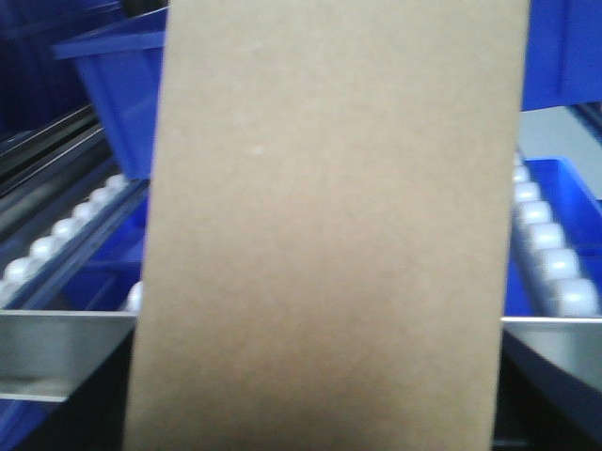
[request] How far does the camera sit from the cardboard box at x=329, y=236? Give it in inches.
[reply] 3.1 in
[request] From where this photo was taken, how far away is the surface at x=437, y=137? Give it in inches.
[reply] 3.1 in
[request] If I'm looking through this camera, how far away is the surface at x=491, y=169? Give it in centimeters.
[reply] 7.8 cm
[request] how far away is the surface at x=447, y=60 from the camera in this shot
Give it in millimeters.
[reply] 78 mm
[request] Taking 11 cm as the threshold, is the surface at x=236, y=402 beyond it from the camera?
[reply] no
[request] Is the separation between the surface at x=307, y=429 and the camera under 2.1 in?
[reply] no
